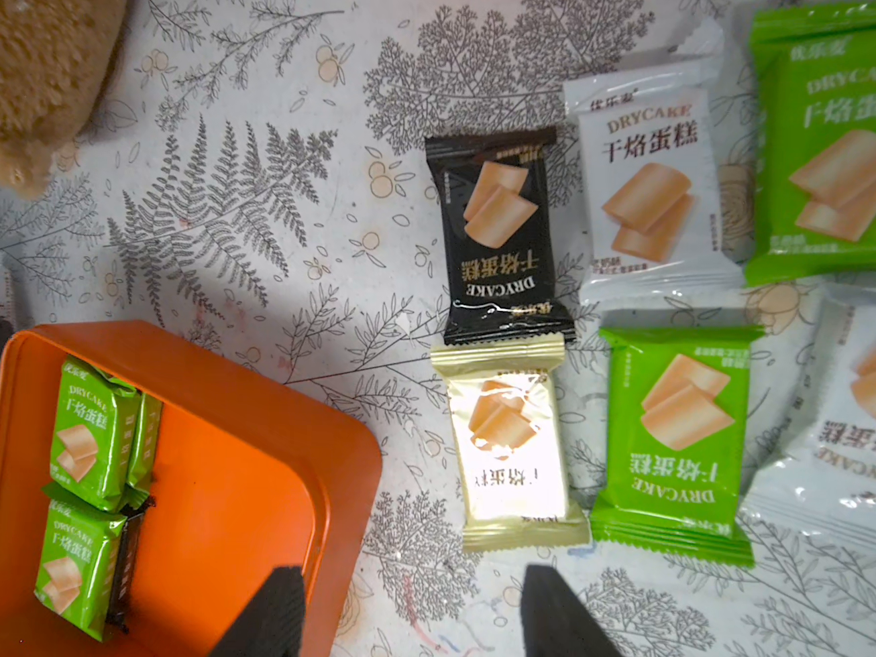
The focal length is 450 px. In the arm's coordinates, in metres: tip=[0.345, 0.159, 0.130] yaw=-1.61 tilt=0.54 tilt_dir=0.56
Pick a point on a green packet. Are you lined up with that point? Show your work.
Green packet: at (850, 64)
Spot straight below the gripper: (491, 458)
Gap right in the picture: about 0.114 m
Gap up in the picture: about 0.131 m
Picture right, in the arm's axes = (cos(yaw), sin(yaw)) = (cos(-1.61), sin(-1.61)) = (-0.039, -0.999)
Picture up, in the arm's axes = (-sin(yaw), cos(yaw)) = (0.999, -0.039)
Move = gap right * picture right + gap up * picture up = 0.114 * (-0.039, -0.999) + 0.131 * (0.999, -0.039) = (0.126, -0.119) m
New position = tip + move = (0.345, 0.159) + (0.126, -0.119) = (0.471, 0.040) m
Distance to move = sqrt(0.126^2 + (-0.119)^2) = 0.173 m
Lined up (within 0.02 m)? 0.173 >= 0.02, so no
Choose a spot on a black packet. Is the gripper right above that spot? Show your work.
Black packet: at (506, 302)
Spot straight below the gripper: (491, 458)
Gap right in the picture: about 0.006 m
Gap up in the picture: about 0.061 m
Picture right, in the arm's axes = (cos(yaw), sin(yaw)) = (cos(-1.61), sin(-1.61)) = (-0.039, -0.999)
Picture up, in the arm's axes = (-sin(yaw), cos(yaw)) = (0.999, -0.039)
Move = gap right * picture right + gap up * picture up = 0.006 * (-0.039, -0.999) + 0.061 * (0.999, -0.039) = (0.061, -0.008) m
New position = tip + move = (0.345, 0.159) + (0.061, -0.008) = (0.406, 0.151) m
Distance to move = sqrt(0.061^2 + (-0.008)^2) = 0.062 m
Lined up (within 0.02 m)? 0.062 >= 0.02, so no
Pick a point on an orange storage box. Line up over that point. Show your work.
Orange storage box: at (246, 489)
Spot straight below the gripper: (491, 458)
Gap right in the picture: about -0.136 m
Gap up in the picture: about -0.032 m
Picture right, in the arm's axes = (cos(yaw), sin(yaw)) = (cos(-1.61), sin(-1.61)) = (-0.039, -0.999)
Picture up, in the arm's axes = (-sin(yaw), cos(yaw)) = (0.999, -0.039)
Move = gap right * picture right + gap up * picture up = -0.136 * (-0.039, -0.999) + (-0.032) * (0.999, -0.039) = (-0.027, 0.137) m
New position = tip + move = (0.345, 0.159) + (-0.027, 0.137) = (0.318, 0.296) m
Distance to move = sqrt((-0.027)^2 + 0.137^2) = 0.140 m
Already lined up (within 0.02 m)? 0.140 >= 0.02, so no
